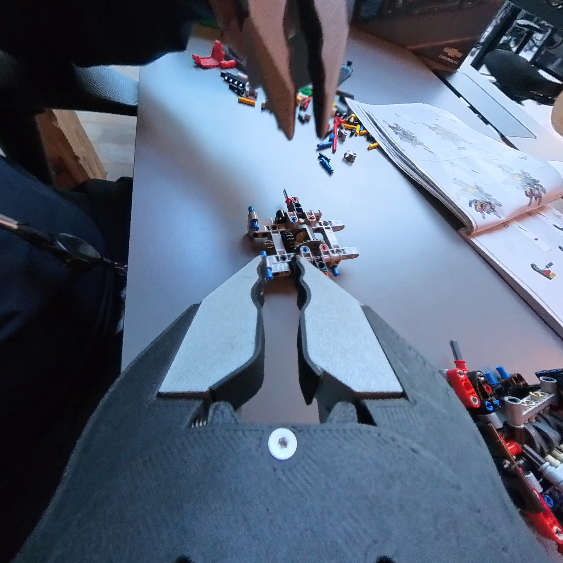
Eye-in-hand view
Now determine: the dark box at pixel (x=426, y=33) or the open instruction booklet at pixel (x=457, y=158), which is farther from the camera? The dark box
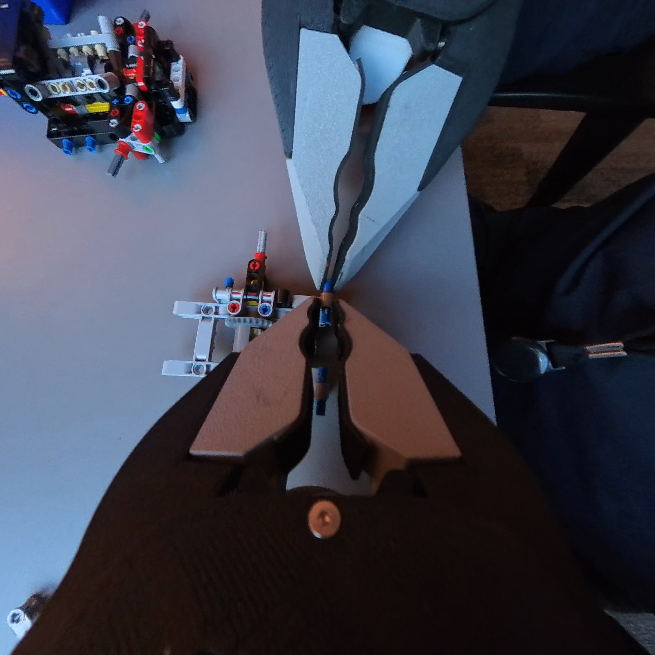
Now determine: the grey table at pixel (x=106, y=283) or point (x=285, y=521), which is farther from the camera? The grey table at pixel (x=106, y=283)
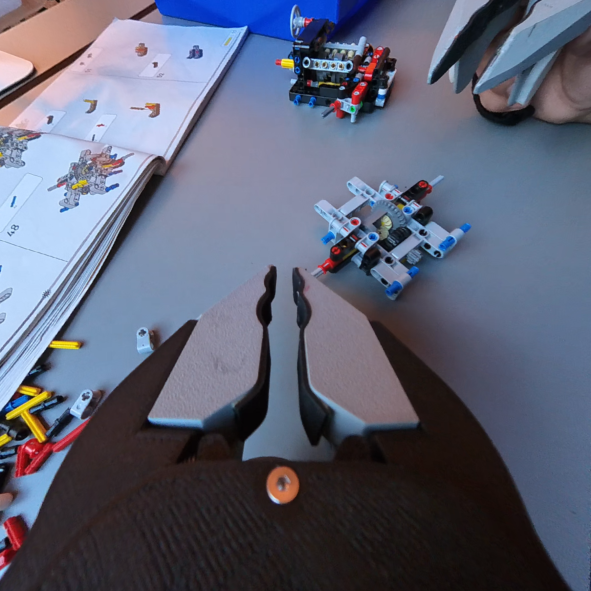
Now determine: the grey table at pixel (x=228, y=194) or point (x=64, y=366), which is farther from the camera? The grey table at pixel (x=228, y=194)
